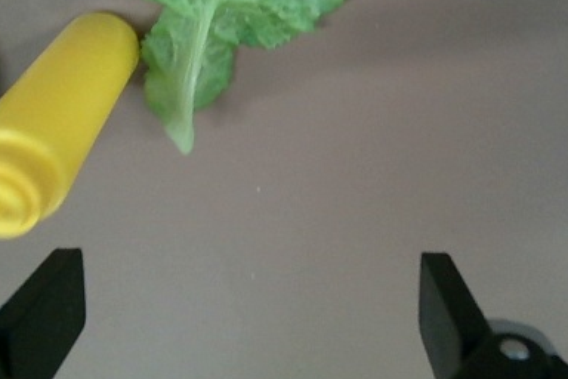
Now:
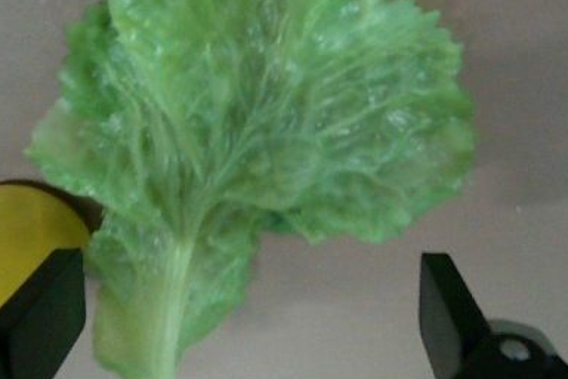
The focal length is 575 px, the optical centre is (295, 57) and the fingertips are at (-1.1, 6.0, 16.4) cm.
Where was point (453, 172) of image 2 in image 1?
out of view
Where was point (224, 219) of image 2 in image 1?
[223, 21]
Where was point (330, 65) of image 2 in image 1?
out of view
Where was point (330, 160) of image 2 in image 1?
out of view
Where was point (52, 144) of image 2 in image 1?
out of view
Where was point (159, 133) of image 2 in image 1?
out of view
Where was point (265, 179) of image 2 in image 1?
out of view
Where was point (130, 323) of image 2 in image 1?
[168, 81]
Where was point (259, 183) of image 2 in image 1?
out of view
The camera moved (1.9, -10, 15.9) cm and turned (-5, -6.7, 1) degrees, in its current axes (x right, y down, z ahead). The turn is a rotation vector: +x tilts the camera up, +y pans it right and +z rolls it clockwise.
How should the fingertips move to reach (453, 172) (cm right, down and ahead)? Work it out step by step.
Same point in image 1: out of view, so can't triangulate
Depth by eye ≈ 16.4 cm
Right of the camera = (x − centre x) × depth / focal length = (453 − 295) × 16.4 / 575 = 4.5 cm
Down from the camera = (y − centre y) × depth / focal length = (172 − 57) × 16.4 / 575 = 3.3 cm
Offset = (right, down, depth) − fingertips = (4.5, 3.3, 16.4) − (-1.1, 6.0, 16.4) = (5.6, -2.7, 0.0) cm
Would closing now pinch that exact spot? no
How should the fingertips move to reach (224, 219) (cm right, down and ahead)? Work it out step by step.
Same point in image 1: (223, 21)
Lens distortion: small
With the camera's turn undone = (223, 21) rotated by (5, 6.7, -1) degrees = (289, -29)
Parallax in y = -29 − 219 = -248 px
Pixels from centre = -29 − 57 = -86 px
Depth = (focal length × move down − pixels from centre × move ahead) / parallax = (575 × (-10) − (-86) × 15.9) / (-248) = (-5750 − (-1367.4)) / (-248) = -4382.6 / (-248) = 17.7 cm
Right of the camera = (x − centre x) × depth / focal length = (224 − 295) × 17.7 / 575 = -2.2 cm
Down from the camera = (y − centre y) × depth / focal length = (219 − 57) × 17.7 / 575 = 5.0 cm
Offset = (right, down, depth) − fingertips = (-2.2, 5.0, 17.7) − (-1.1, 6.0, 16.4) = (-1.1, -1.0, 1.3) cm
Would closing now pinch that exact spot? maybe
